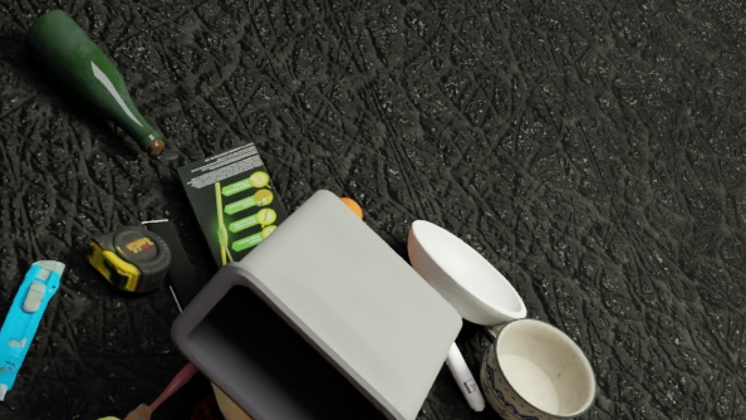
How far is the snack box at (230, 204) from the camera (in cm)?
111.8
